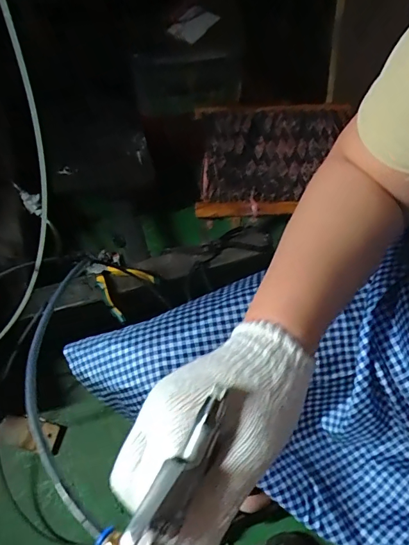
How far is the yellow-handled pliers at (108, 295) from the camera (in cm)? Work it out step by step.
Opposite edges: (86, 269), (155, 282)
Physical size across the view ≈ 13.2 cm
Size in the image = √((155 − 86)² + (282 − 269)²) = 70 px
Focal length ≈ 420 px
Distance from the camera = focal length × physical size ÷ size in the image = 420 × 13.2 ÷ 70 = 79.2 cm
